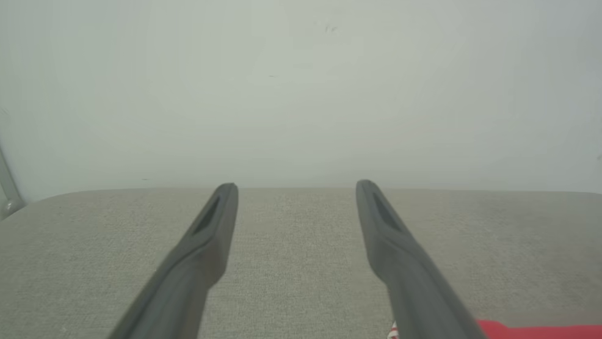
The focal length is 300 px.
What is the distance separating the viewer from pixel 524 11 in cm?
57.4

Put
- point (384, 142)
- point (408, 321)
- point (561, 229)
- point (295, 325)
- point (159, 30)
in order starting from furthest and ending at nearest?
point (384, 142) → point (159, 30) → point (561, 229) → point (295, 325) → point (408, 321)

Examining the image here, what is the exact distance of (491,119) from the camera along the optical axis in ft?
2.172

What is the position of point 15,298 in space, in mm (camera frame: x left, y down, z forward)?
(274, 125, 285)

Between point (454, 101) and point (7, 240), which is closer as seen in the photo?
point (7, 240)

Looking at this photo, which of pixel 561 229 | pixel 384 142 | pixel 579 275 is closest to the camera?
pixel 579 275

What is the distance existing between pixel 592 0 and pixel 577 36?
0.239 ft

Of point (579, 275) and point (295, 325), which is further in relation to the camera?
point (579, 275)

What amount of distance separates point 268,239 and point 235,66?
36.8 cm

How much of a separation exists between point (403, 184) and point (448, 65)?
0.917 feet

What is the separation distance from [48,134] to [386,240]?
2.525 feet

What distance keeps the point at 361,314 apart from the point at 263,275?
10.6 cm

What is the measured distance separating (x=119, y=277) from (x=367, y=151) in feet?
1.697

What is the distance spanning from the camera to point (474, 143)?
68.3 centimetres

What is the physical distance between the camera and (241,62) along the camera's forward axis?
22.97 inches

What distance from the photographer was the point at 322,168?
26.89 inches

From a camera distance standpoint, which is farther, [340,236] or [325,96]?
[325,96]

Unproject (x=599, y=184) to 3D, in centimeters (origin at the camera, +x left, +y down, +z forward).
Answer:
(-80.9, 4.0, 75.9)

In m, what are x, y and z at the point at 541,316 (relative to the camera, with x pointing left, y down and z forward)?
(-0.235, 0.144, 0.278)

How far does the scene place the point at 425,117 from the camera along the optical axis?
2.129 feet

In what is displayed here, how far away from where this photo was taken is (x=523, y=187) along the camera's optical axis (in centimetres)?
74.3

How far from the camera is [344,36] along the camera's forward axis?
57.6 cm

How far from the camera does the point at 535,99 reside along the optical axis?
25.54 inches
